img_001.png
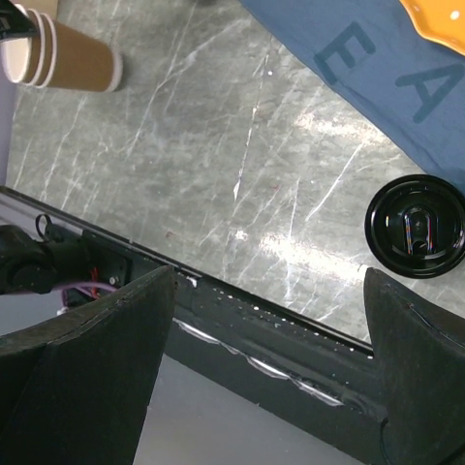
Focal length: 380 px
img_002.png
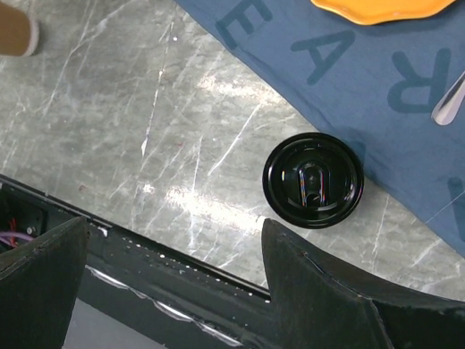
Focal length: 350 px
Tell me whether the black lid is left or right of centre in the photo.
Right.
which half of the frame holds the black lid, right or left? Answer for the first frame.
Right.
